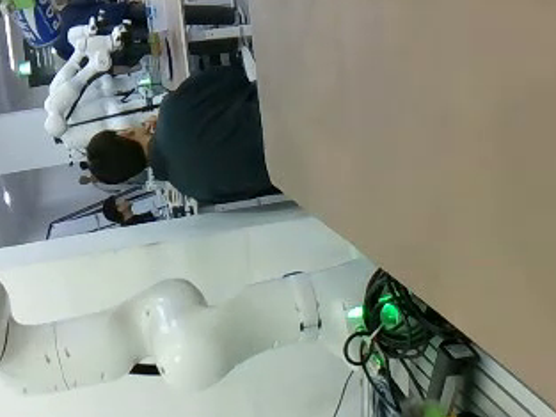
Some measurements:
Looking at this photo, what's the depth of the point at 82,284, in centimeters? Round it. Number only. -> 181
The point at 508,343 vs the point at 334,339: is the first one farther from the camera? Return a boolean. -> false
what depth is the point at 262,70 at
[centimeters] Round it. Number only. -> 106
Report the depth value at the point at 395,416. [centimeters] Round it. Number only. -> 102
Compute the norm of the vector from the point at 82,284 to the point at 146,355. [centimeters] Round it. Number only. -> 96
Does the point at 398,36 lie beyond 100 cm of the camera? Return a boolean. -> false
